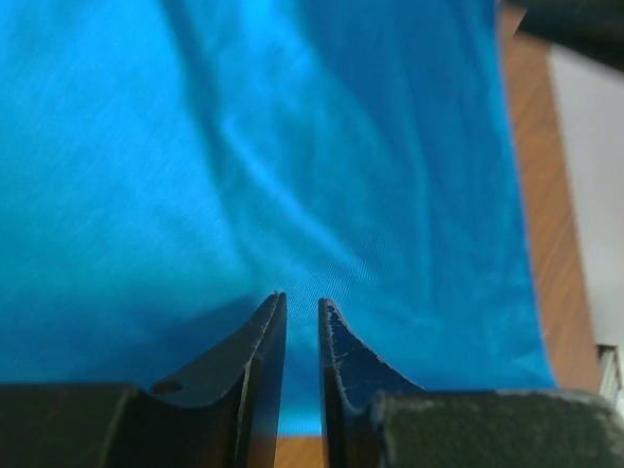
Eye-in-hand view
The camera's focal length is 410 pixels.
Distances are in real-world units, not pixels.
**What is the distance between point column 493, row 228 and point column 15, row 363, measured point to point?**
287mm

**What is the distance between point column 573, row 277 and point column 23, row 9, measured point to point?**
516mm

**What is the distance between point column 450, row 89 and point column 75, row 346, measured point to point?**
238mm

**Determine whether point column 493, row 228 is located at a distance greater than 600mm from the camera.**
no

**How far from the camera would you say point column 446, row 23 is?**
250mm

